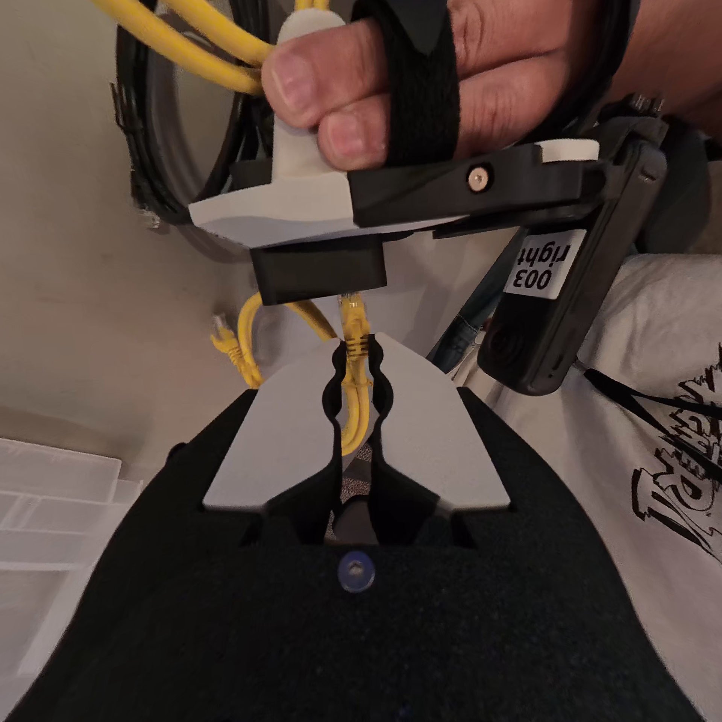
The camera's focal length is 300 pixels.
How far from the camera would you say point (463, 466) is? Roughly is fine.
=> 3 in
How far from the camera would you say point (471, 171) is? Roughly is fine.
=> 3 in
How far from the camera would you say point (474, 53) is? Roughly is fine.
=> 3 in
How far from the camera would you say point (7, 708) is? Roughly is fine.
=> 9 in
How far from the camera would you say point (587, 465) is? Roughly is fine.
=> 12 in
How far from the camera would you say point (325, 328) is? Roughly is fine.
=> 6 in
